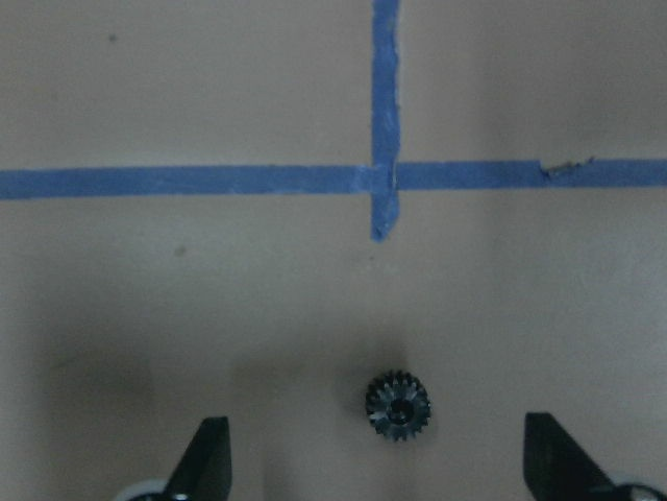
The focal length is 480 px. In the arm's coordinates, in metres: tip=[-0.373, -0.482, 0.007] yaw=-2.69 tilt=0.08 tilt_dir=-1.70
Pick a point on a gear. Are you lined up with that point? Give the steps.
Gear: pixel (397, 399)
Spot straight below the gripper: (372, 420)
Offset right in the image: about 0.009 m
Offset up in the image: about 0.008 m
Image right, in the arm's axes = (cos(yaw), sin(yaw)) = (cos(-2.69), sin(-2.69)) = (-0.900, -0.436)
Image up, in the arm's axes = (-sin(yaw), cos(yaw)) = (0.436, -0.900)
Move = offset right * image right + offset up * image up = 0.009 * (-0.900, -0.436) + 0.008 * (0.436, -0.900) = (-0.005, -0.011) m
Target = tip + move = (-0.373, -0.482) + (-0.005, -0.011) = (-0.378, -0.493) m
Length of the move = sqrt((-0.005)^2 + (-0.011)^2) = 0.012 m
Lined up (within 0.02 m)? 0.012 < 0.02, so yes
